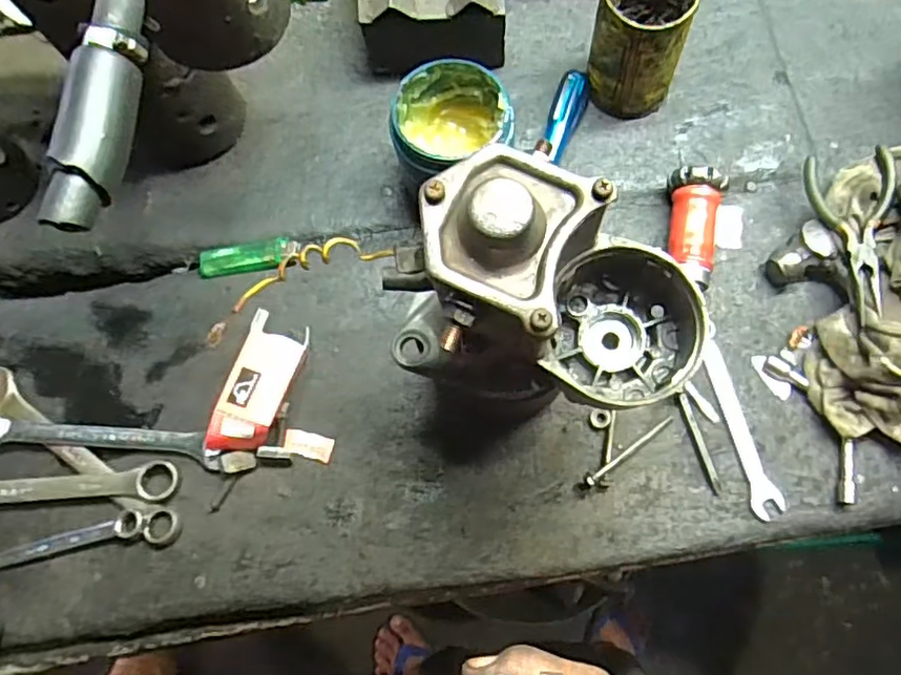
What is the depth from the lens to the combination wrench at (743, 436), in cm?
49.1
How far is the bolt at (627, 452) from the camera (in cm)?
48.4
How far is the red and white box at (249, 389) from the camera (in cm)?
47.8
